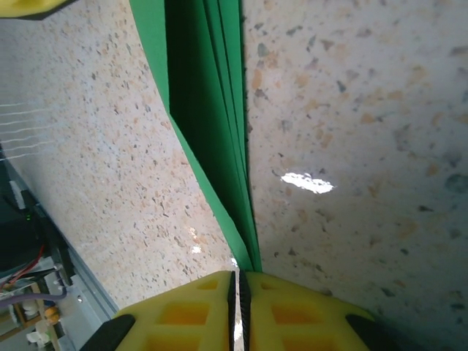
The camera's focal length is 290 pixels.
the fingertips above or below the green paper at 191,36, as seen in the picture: below
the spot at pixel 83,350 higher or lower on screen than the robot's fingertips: lower
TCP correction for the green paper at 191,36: 1.3 cm to the left / 7.2 cm up
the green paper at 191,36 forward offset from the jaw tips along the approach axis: 1.7 cm
